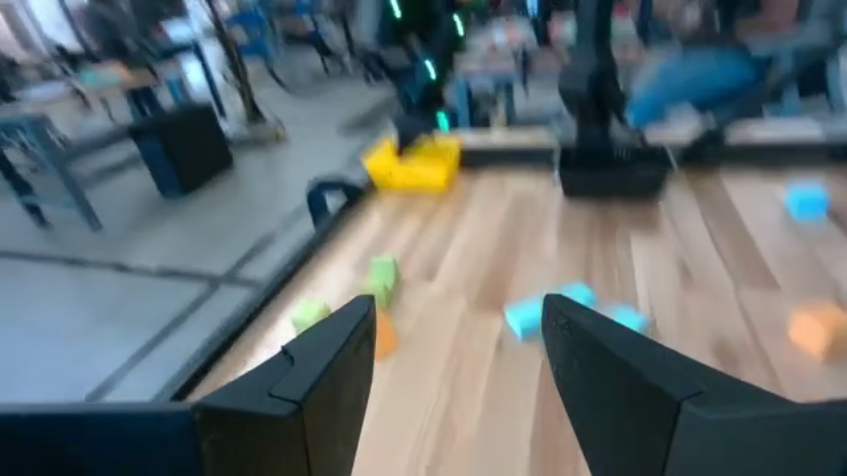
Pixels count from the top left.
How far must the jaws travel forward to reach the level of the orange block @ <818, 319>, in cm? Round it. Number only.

21

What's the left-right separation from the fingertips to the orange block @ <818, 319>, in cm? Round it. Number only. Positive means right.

+31

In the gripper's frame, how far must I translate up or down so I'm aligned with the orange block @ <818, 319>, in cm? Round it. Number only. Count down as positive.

+12

